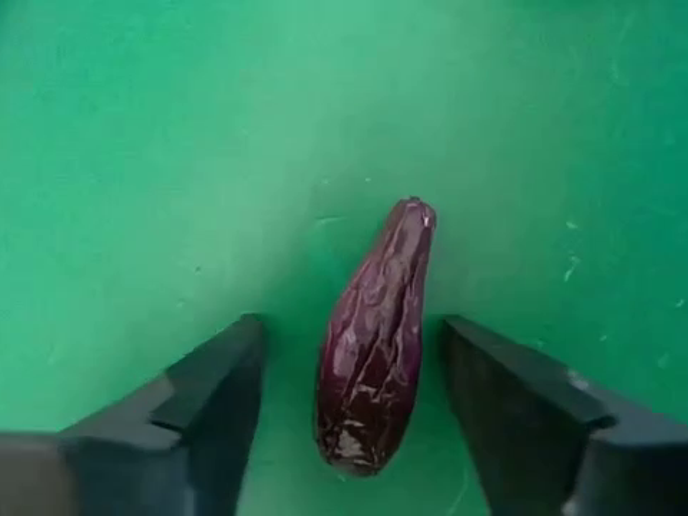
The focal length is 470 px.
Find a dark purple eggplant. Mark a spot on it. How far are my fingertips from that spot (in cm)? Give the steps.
Where the fingertips would meet: pixel (355, 344), depth ≈ 11.0 cm
Dark purple eggplant: pixel (373, 343), depth ≈ 8.8 cm
Forward = object depth - fingertip depth = 8.8 - 11.0 = -2.2 cm
Right of the fingertips ≈ 0.1 cm
Down from the fingertips ≈ -0.4 cm
Straight-line distance = sqrt(forward^2 + right^2 + down^2) = sqrt((-2.2)^2 + 0.1^2 + (-0.4)^2) = 2.2 cm
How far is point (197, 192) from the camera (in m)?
0.11
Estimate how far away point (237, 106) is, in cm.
10.9
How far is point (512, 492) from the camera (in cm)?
7.7
